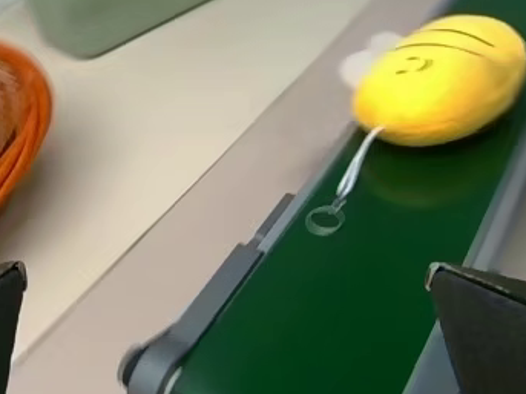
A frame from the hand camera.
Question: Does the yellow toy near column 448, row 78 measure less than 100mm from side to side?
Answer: yes

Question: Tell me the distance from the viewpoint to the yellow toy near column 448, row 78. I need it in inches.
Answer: 12in

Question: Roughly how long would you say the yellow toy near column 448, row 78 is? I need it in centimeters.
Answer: 9cm

